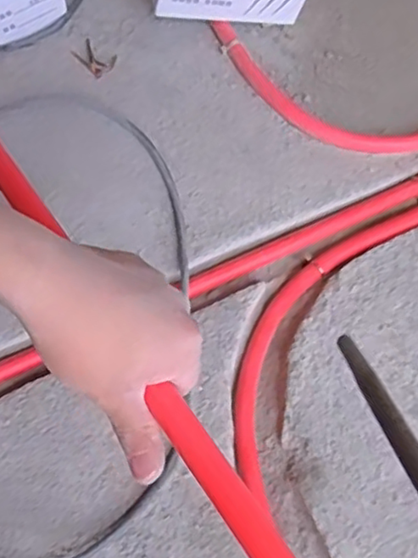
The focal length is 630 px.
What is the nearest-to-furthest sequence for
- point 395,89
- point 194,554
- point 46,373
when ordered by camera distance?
point 194,554
point 46,373
point 395,89

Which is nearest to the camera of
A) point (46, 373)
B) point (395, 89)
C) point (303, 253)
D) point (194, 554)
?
point (194, 554)

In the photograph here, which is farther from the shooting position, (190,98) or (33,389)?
(190,98)

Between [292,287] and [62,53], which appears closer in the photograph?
[292,287]

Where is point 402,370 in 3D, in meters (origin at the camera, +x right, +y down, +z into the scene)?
(0.196, 0.092, 0.652)

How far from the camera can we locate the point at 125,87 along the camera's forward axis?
757mm

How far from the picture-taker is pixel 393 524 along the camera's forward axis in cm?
59.8

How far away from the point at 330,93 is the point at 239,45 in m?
0.126

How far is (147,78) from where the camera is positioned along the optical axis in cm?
76.6

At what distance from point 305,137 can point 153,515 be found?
44.5 cm

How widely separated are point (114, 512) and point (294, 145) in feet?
1.451

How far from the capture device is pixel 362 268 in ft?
2.283

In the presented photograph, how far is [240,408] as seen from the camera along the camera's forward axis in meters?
0.639

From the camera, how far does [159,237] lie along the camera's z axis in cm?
68.4

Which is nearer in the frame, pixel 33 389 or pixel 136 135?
pixel 33 389

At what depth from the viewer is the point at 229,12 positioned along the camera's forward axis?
76.2 cm

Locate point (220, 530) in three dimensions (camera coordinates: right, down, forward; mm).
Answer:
(10, 230, 583)

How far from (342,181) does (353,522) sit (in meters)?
0.366

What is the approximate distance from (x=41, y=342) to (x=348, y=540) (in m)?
0.402

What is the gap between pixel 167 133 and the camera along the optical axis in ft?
2.418

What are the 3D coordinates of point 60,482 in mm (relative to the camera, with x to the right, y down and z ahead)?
(-138, 188, 586)

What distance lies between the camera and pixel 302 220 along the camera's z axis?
71.6 centimetres

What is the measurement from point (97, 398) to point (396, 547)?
0.390 metres
